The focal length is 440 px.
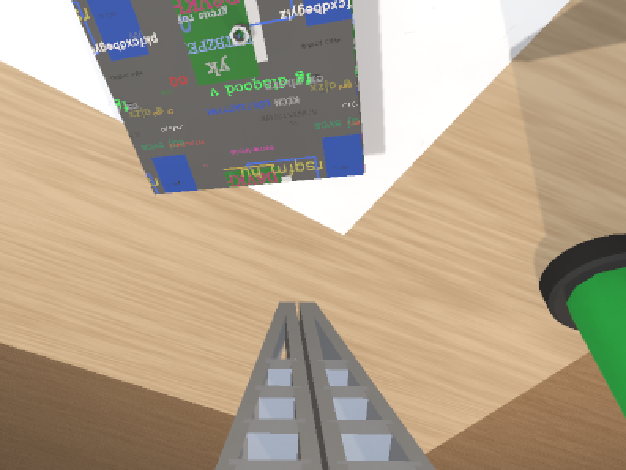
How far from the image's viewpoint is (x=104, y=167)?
314 millimetres

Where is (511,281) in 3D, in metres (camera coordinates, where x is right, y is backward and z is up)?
(0.156, -0.382, -0.036)

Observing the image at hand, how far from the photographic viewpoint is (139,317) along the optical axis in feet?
1.44

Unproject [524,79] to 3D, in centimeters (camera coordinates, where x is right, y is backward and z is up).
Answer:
(12.1, -26.7, 9.1)

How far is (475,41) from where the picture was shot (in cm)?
25.1

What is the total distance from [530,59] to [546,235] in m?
0.14

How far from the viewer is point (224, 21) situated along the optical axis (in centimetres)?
21.6

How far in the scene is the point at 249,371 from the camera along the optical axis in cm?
49.5

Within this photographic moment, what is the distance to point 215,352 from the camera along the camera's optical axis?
47.4 centimetres

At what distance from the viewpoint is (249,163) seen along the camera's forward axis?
275 mm

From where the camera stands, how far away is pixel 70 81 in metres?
0.27

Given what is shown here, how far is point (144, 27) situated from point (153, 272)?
0.771 feet

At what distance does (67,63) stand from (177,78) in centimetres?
8.8
